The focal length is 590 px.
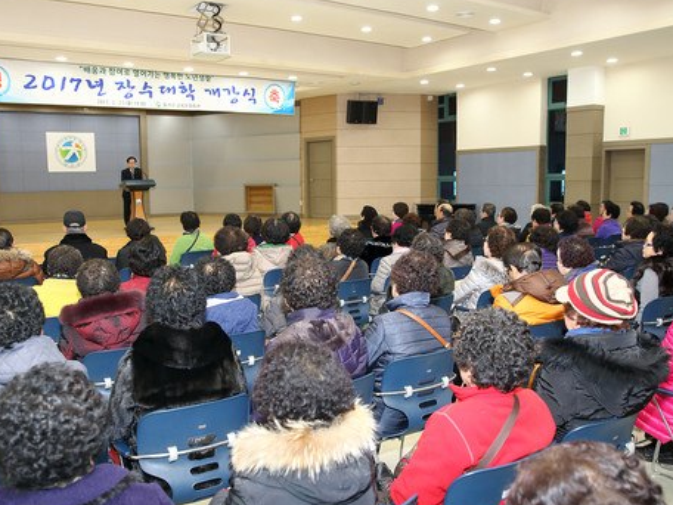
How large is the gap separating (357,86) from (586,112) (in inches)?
188

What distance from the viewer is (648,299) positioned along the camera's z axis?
4386 millimetres

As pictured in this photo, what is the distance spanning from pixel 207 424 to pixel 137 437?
10.3 inches

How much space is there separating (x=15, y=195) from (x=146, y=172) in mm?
3236

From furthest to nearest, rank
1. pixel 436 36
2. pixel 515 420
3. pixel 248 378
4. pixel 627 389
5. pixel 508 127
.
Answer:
pixel 508 127 > pixel 436 36 > pixel 248 378 > pixel 627 389 > pixel 515 420

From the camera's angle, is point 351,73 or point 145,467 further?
point 351,73

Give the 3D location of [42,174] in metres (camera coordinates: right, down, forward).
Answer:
(-7.21, -1.90, 14.38)

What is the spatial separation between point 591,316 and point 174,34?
891 cm

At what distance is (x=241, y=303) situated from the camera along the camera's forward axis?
11.2 feet

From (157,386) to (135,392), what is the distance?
0.29ft

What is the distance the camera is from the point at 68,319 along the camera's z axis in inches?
122

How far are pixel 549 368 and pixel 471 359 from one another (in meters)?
0.57

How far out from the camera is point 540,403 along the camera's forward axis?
1896 millimetres

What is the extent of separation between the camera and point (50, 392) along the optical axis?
1234 mm

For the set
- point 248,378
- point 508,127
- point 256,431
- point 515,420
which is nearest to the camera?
point 256,431

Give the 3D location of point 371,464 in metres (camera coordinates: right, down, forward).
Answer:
(0.09, 0.57, 1.59)

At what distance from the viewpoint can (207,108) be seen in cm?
1006

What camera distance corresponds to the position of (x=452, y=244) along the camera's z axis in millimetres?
5666

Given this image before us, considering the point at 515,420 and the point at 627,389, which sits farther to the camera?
the point at 627,389

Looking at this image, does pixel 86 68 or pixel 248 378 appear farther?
pixel 86 68

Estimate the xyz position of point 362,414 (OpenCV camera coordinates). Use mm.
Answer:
(68, 429, 1572)

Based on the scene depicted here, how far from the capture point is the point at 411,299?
9.80 ft

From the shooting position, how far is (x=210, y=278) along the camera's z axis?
132 inches
